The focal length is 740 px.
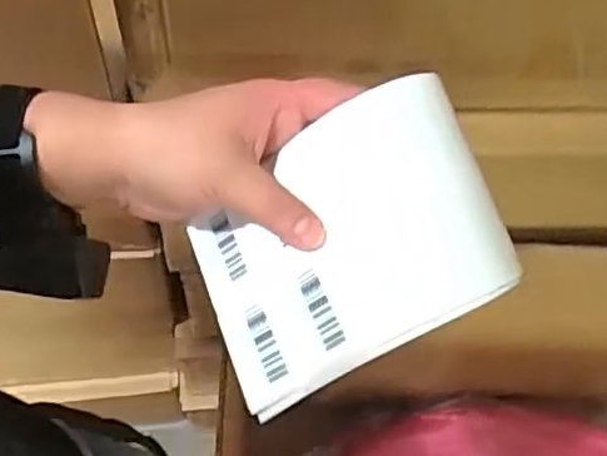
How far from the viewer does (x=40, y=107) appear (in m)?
0.33

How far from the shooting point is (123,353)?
1015 millimetres

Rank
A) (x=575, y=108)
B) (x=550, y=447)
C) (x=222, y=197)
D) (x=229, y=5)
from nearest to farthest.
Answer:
(x=222, y=197), (x=229, y=5), (x=575, y=108), (x=550, y=447)

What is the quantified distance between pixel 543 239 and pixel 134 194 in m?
0.45

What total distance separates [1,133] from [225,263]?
11.8cm

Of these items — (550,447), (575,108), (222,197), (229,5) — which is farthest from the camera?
(550,447)

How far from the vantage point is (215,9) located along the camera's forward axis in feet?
1.61

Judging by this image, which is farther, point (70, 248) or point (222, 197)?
point (70, 248)

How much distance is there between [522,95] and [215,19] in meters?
0.24

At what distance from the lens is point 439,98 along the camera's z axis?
0.35 metres

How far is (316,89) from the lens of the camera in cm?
33.5

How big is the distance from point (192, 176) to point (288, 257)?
5.8 cm

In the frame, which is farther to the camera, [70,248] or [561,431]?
[561,431]

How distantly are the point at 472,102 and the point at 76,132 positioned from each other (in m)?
0.34

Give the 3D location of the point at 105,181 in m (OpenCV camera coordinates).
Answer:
(-0.092, -0.022, 0.340)

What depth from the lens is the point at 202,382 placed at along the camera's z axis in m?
1.11

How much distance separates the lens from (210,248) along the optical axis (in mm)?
359

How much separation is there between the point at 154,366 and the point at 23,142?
2.588 feet

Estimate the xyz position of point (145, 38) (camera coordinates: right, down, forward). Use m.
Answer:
(-0.102, -0.123, 0.474)

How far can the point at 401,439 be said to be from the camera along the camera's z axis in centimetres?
95.4

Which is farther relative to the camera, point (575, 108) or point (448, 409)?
point (448, 409)

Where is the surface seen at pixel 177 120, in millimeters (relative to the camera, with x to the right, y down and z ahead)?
(-57, -48, 328)

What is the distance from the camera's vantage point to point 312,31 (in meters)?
0.52
